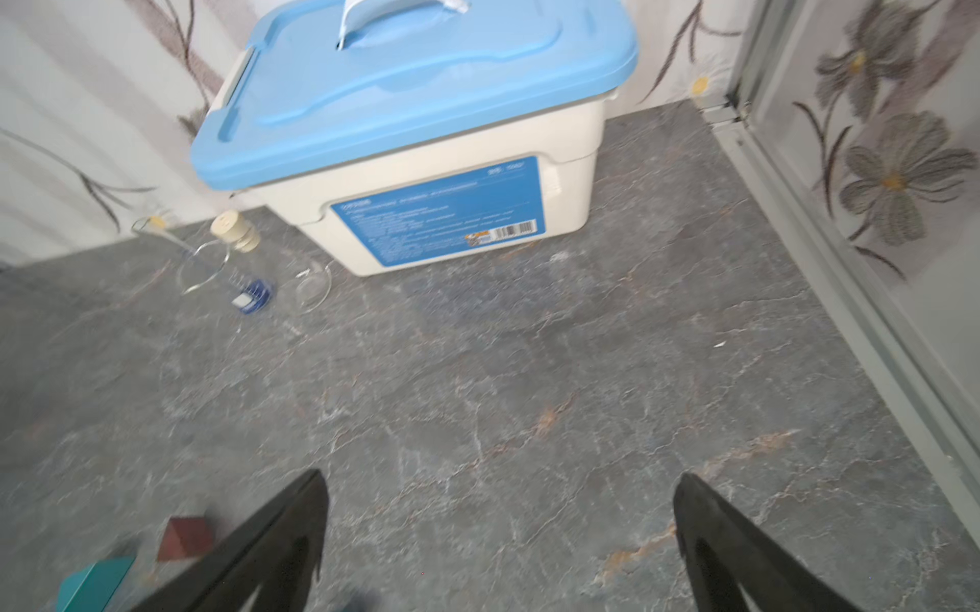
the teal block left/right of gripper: left
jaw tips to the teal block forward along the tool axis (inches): 3.7
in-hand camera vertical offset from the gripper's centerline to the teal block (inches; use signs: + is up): -9.8
